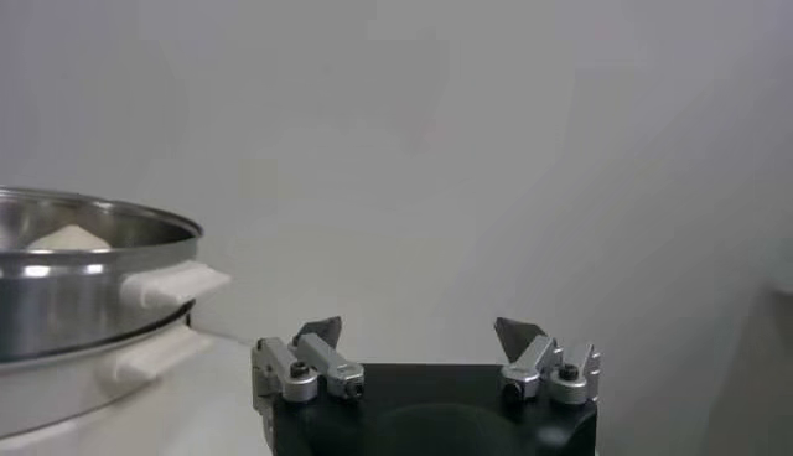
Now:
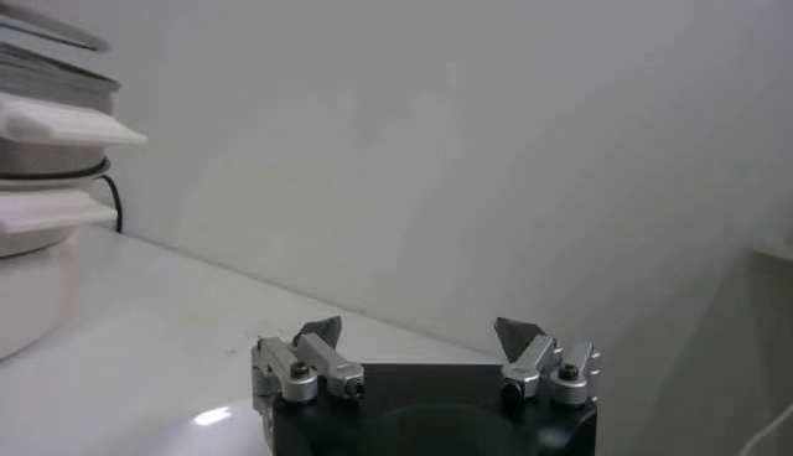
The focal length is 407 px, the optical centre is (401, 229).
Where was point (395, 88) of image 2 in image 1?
[418, 179]
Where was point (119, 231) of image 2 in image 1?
[189, 326]
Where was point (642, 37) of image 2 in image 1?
[633, 112]
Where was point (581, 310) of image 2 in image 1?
[616, 360]
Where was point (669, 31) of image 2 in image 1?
[657, 104]
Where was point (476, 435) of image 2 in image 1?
on the gripper
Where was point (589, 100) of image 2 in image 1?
[593, 171]
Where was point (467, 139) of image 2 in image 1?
[488, 216]
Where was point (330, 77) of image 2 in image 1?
[360, 176]
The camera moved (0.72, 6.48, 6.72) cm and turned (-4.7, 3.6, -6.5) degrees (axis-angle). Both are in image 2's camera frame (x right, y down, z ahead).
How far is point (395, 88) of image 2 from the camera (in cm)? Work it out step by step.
Same point in image 1: (418, 179)
Lens distortion: small
With the camera's turn undone = (418, 179) rotated by (4.7, -3.6, 6.5) degrees = (400, 146)
Parallax in y = 146 - 88 = 58 px
Pixels from centre = 146 - 229 = -83 px
Depth = (focal length * move down - pixels from centre * move ahead) / parallax = (407 * 6.48 - (-83) * 6.72) / 58 = (2637.36 - (-557.76)) / 58 = 3195.12 / 58 = 55.1 cm
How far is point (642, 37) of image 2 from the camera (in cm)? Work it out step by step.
Same point in image 1: (633, 112)
Lens distortion: small
With the camera's turn undone = (633, 112) rotated by (4.7, -3.6, 6.5) degrees = (619, 105)
Parallax in y = 105 - 37 = 68 px
Pixels from centre = 105 - 229 = -124 px
Depth = (focal length * move down - pixels from centre * move ahead) / parallax = (407 * 6.48 - (-124) * 6.72) / 68 = (2637.36 - (-833.28)) / 68 = 3470.64 / 68 = 51.0 cm
